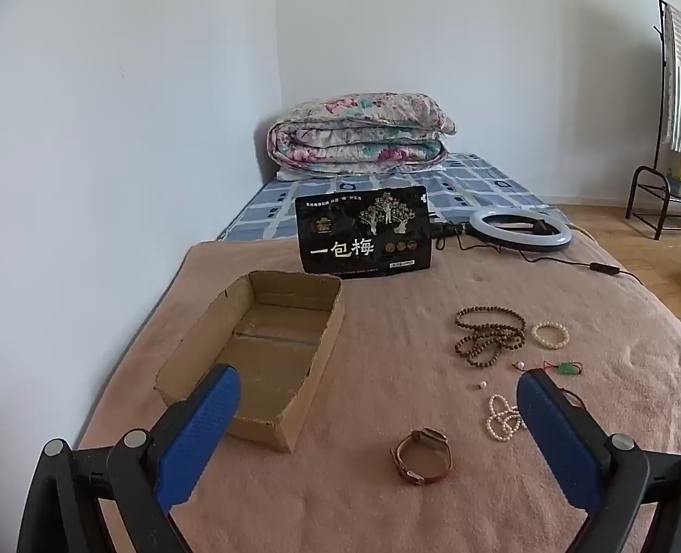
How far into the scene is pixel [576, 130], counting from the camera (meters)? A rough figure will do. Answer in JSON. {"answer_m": 1.51}
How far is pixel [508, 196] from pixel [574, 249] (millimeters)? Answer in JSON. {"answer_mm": 426}
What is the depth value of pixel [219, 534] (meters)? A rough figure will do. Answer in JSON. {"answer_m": 0.23}
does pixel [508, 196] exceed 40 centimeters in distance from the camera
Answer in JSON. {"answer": true}
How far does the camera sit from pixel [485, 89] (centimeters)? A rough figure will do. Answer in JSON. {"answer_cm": 148}
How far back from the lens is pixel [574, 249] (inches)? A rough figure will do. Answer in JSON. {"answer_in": 25}
